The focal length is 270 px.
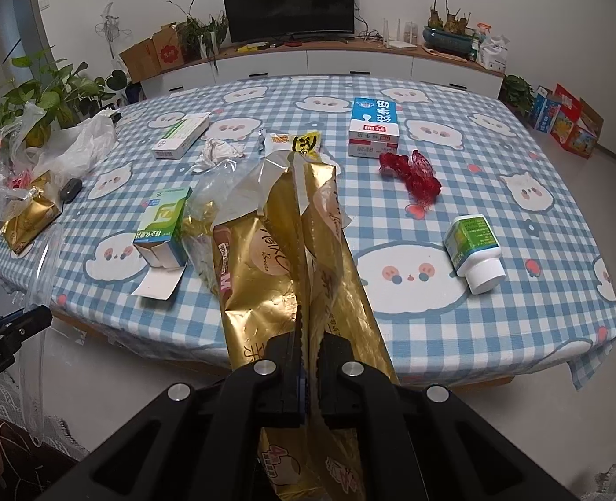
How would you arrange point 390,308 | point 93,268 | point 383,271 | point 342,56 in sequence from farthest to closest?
point 342,56, point 93,268, point 383,271, point 390,308

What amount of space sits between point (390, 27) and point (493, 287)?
1.648 metres

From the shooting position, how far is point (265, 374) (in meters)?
0.076

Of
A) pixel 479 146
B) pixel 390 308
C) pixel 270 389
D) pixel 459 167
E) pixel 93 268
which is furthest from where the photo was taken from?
pixel 479 146

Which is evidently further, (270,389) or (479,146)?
(479,146)

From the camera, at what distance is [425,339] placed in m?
0.205

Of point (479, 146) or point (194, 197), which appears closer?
point (194, 197)

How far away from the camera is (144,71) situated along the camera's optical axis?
1.200 meters

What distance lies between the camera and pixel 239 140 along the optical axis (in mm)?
394

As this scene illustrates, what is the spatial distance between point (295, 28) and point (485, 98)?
4.010 ft

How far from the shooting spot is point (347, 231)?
10.84 inches

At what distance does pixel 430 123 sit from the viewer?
1.303 feet

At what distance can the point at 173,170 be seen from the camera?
0.368 metres

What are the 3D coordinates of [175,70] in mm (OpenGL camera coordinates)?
(-827, 1112, -1259)

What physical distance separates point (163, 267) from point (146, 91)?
1.834 metres

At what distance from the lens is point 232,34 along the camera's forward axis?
119.2 cm

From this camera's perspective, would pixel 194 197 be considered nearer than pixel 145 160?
Yes

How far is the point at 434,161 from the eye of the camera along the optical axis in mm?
336

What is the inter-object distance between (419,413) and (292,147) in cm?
35.2

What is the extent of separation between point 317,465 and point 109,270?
31.1 cm

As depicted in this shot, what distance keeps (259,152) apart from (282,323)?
304 millimetres

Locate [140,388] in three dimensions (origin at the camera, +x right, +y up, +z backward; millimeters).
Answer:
(-487, -400, -604)

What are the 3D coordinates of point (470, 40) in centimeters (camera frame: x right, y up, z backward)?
(91.4, 118.3, -96.9)
